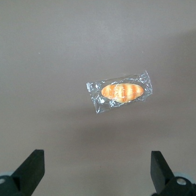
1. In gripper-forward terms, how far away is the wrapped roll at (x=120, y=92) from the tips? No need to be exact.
Around 0.42m forward.
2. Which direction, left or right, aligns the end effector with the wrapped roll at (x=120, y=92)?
Right, judging by the image.
